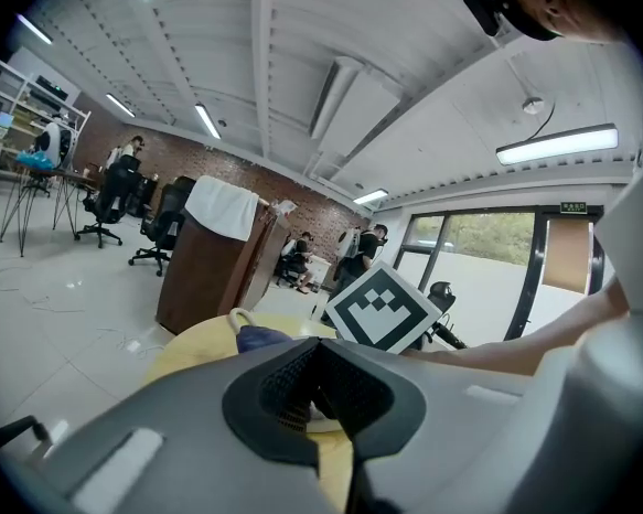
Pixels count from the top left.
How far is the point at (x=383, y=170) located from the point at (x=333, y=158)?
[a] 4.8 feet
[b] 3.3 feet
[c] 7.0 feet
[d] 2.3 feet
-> [b] 3.3 feet
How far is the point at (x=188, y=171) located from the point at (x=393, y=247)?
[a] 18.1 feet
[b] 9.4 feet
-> [a] 18.1 feet
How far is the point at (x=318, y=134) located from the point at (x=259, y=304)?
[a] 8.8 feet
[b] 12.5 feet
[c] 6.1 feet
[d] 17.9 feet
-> [a] 8.8 feet
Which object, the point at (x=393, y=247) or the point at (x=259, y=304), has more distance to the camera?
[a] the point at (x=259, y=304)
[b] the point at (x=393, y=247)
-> [b] the point at (x=393, y=247)
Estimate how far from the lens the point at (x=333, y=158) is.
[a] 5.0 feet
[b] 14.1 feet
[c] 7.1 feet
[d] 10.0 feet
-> [d] 10.0 feet
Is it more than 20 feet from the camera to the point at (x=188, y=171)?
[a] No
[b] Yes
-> [a] No
